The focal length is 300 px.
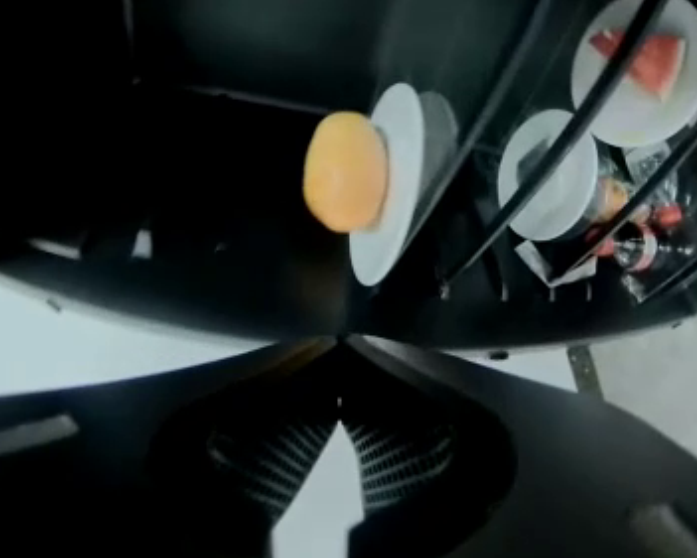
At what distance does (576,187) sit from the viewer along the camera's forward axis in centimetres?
24.1

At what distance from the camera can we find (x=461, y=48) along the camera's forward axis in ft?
0.880

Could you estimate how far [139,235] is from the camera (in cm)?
22.4

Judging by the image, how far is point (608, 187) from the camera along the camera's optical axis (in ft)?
0.937

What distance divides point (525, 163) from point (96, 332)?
68.1cm

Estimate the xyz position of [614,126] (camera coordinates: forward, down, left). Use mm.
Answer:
(189, -117, -238)

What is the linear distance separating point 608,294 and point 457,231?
0.747 feet

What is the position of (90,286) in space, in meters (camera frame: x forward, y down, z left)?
(0.201, 0.018, 0.204)

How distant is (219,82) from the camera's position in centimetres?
31.8

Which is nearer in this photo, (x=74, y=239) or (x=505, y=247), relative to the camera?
(x=74, y=239)

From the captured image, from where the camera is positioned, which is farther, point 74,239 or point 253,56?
point 253,56

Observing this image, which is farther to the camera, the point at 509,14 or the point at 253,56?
the point at 253,56

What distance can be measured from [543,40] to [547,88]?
0.063m

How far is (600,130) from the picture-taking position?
0.670 feet

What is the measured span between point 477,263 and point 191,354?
439 mm

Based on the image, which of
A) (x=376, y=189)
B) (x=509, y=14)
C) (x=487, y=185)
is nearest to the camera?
(x=376, y=189)

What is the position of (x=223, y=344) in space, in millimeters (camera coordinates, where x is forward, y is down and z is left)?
(219, 51, 91)

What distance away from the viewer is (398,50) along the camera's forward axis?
0.927 ft

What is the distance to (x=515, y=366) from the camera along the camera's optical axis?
592mm

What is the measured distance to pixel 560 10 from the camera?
21.4 centimetres

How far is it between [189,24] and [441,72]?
1.055 ft

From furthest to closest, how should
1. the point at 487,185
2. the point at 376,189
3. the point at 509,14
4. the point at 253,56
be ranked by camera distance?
the point at 487,185 > the point at 253,56 > the point at 509,14 > the point at 376,189
